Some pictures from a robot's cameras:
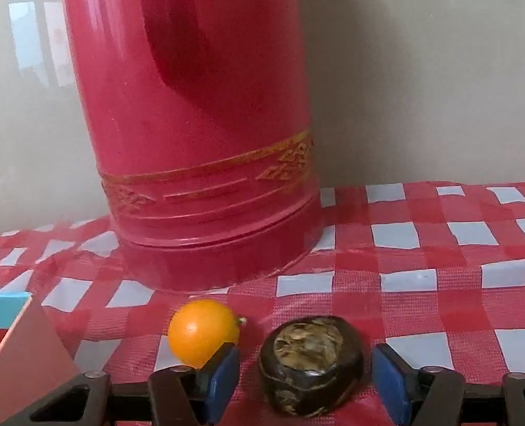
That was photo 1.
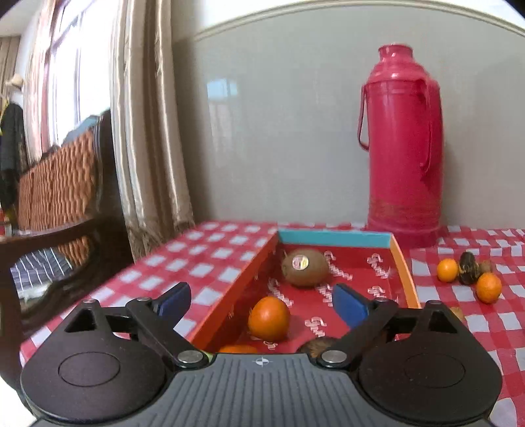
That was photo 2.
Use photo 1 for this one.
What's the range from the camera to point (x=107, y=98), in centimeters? Looks like 18.9 cm.
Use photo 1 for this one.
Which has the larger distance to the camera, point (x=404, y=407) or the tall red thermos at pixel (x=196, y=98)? The tall red thermos at pixel (x=196, y=98), it's more distant.
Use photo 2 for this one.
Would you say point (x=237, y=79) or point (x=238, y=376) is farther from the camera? Farther: point (x=237, y=79)
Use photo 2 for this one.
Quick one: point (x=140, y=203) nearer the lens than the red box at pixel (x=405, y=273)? nope
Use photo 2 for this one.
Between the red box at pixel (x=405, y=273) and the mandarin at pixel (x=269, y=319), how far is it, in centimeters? Around 14.4 cm.
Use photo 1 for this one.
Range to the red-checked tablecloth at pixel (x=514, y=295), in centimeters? The red-checked tablecloth at pixel (x=514, y=295) sits about 17.6 cm away.
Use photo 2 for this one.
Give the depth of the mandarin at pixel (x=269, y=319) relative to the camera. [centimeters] 21.3 cm from the camera.
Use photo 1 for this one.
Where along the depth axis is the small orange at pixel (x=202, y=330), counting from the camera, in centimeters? I'd say 16.1 cm.
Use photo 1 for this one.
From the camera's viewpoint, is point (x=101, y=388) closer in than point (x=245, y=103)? yep
